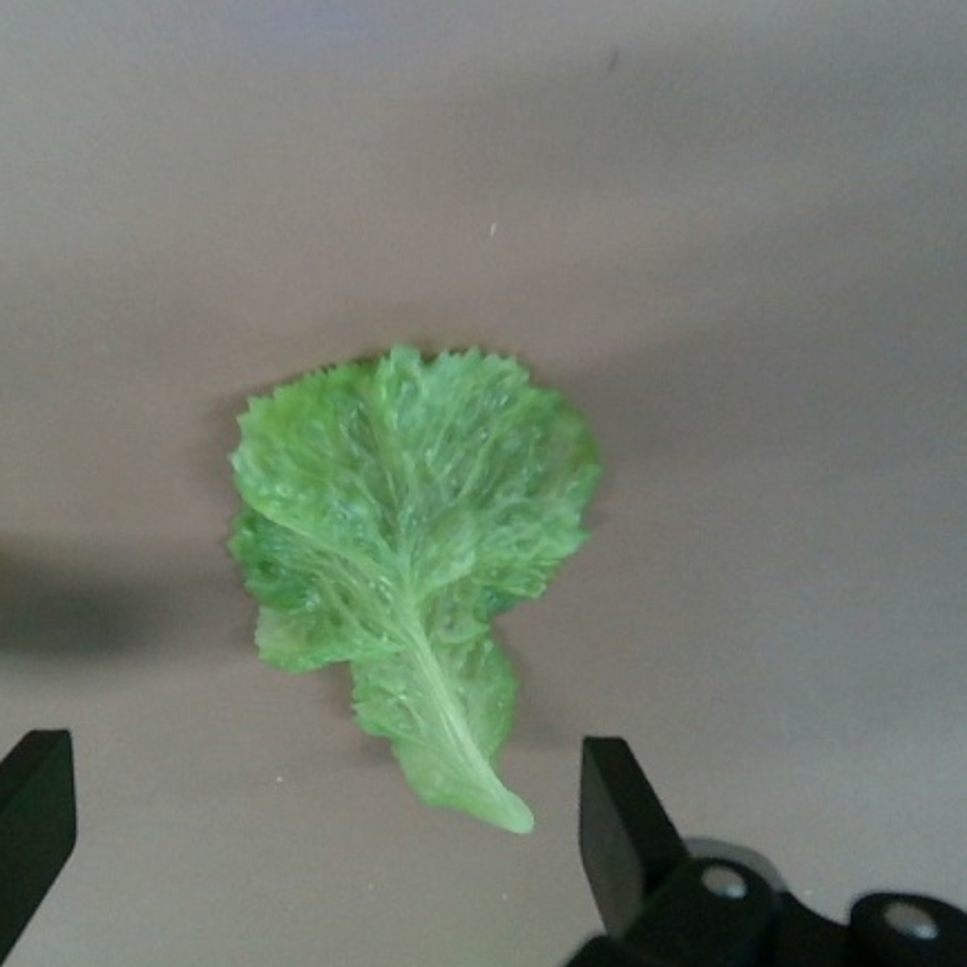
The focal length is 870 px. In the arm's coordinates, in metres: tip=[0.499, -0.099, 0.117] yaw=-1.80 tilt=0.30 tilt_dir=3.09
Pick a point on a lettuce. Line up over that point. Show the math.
Lettuce: at (414, 487)
Spot straight below the gripper: (331, 512)
Offset right in the image ≈ 0.025 m
Offset up in the image ≈ 0.004 m
Image right, in the arm's axes = (cos(yaw), sin(yaw)) = (cos(-1.80), sin(-1.80)) = (-0.227, -0.974)
Image up, in the arm's axes = (-sin(yaw), cos(yaw)) = (0.974, -0.227)
Move = offset right * image right + offset up * image up = 0.025 * (-0.227, -0.974) + 0.004 * (0.974, -0.227) = (-0.002, -0.025) m
Goal = tip + move = (0.499, -0.099) + (-0.002, -0.025) = (0.497, -0.124) m
Length of the move = sqrt((-0.002)^2 + (-0.025)^2) = 0.025 m
Lined up to begin with (within 0.02 m)? 0.025 >= 0.02, so no
